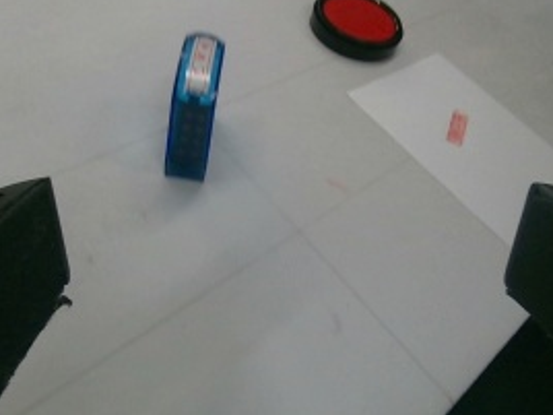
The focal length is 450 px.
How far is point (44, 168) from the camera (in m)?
0.220
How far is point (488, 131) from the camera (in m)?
0.308
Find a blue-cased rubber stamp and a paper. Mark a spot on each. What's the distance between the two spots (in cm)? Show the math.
Blue-cased rubber stamp: at (197, 83), depth: about 20.0 cm
Paper: at (457, 131), depth: about 30.1 cm
Offset across the image: about 16.2 cm
Depth offset = 30.1 - 20.0 = 10.1 cm
Straight-line distance = sqrt(offset across the image^2 + depth offset^2) = sqrt(16.2^2 + 10.1^2) = 19.1 cm
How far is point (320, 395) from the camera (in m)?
0.190
